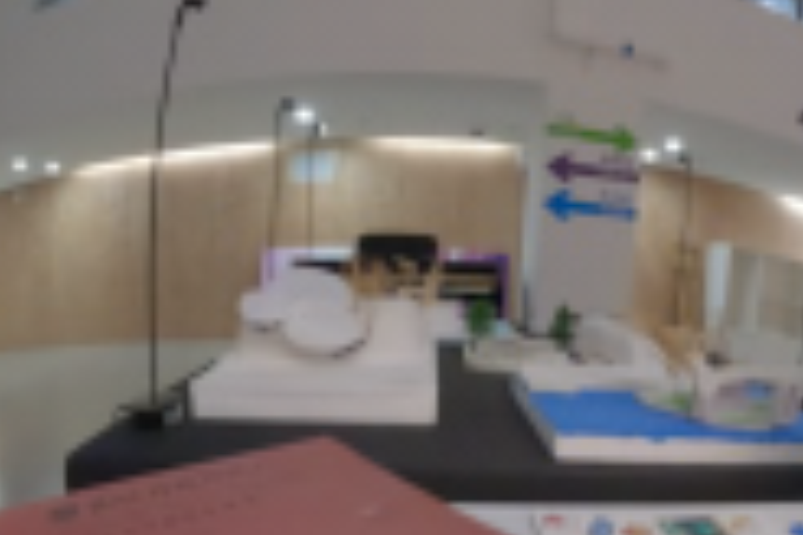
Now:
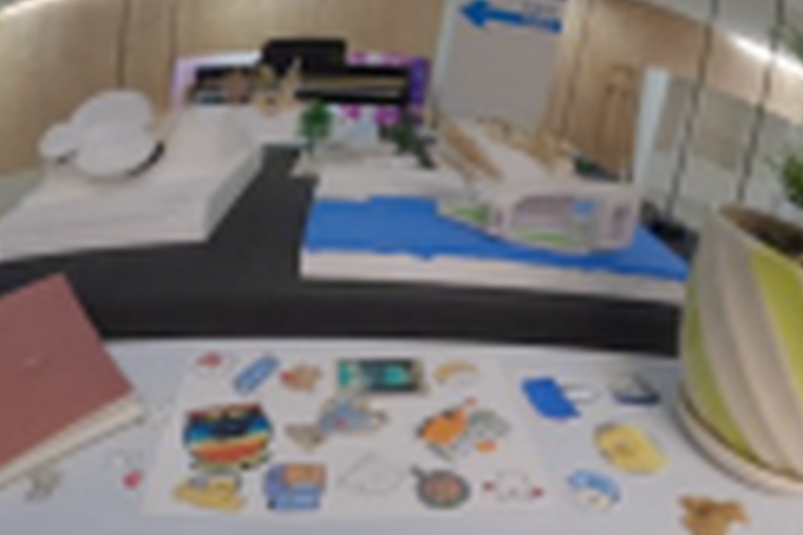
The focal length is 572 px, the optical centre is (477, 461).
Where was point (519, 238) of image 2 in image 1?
[717, 421]
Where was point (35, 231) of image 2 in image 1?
[245, 394]
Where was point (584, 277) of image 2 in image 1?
[774, 449]
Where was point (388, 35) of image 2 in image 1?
[466, 231]
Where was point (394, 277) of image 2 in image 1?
[634, 458]
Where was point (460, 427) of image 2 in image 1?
out of view
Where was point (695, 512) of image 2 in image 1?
out of view
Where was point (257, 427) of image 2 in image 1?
out of view
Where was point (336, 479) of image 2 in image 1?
out of view
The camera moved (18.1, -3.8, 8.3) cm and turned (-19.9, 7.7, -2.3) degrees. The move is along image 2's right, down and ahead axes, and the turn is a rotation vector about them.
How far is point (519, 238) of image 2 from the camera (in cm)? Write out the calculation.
In image 1: (717, 421)
Lens distortion: too large to triangulate
Estimated depth ≈ 59.3 cm
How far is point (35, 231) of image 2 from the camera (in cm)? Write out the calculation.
In image 1: (245, 394)
Lens distortion: too large to triangulate
Estimated depth ≈ 51.5 cm
